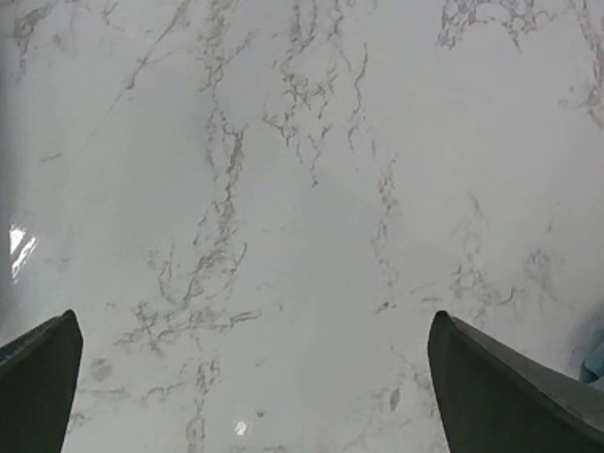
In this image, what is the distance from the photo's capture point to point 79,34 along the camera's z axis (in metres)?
0.379

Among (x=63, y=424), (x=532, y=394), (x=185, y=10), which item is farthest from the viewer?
(x=185, y=10)

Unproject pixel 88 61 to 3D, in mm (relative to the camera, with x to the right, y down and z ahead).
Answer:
(-130, -101, 378)

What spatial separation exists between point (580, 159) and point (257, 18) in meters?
0.225

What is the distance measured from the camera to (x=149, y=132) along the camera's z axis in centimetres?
37.8

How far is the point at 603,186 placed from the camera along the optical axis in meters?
0.414

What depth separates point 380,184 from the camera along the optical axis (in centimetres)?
39.4

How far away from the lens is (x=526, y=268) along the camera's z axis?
0.400 m

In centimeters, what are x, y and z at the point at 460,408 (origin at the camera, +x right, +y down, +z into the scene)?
(3.3, 3.8, 13.0)

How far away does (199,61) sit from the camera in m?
0.387

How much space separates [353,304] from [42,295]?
18.5cm

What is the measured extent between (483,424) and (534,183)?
31.8cm

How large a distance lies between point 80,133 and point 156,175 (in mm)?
52

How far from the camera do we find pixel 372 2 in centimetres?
40.8

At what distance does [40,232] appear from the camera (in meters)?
0.361

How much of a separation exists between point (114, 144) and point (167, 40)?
7.3 centimetres

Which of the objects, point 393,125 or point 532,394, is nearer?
point 532,394

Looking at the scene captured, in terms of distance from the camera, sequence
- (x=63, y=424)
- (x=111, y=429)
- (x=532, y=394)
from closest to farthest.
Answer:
(x=532, y=394), (x=63, y=424), (x=111, y=429)

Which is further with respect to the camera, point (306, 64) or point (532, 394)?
point (306, 64)

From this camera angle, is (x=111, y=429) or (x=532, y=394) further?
(x=111, y=429)

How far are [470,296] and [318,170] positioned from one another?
12.2cm

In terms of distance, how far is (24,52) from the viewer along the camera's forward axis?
373 mm

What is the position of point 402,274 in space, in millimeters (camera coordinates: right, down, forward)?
(61, 30, 388)
